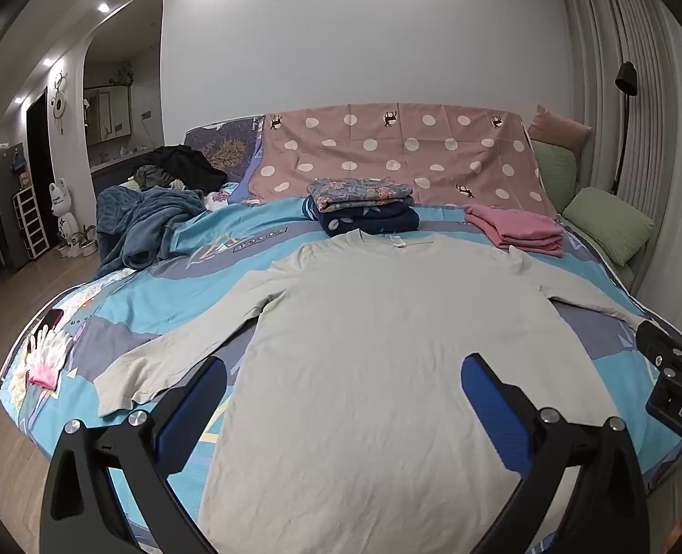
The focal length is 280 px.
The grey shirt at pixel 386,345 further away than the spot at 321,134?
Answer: No
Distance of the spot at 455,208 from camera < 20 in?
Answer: No
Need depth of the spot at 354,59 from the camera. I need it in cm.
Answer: 120.1
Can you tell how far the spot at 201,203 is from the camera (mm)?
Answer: 947
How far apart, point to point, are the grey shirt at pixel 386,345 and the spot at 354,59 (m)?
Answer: 1.547
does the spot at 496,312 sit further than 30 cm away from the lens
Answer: Yes
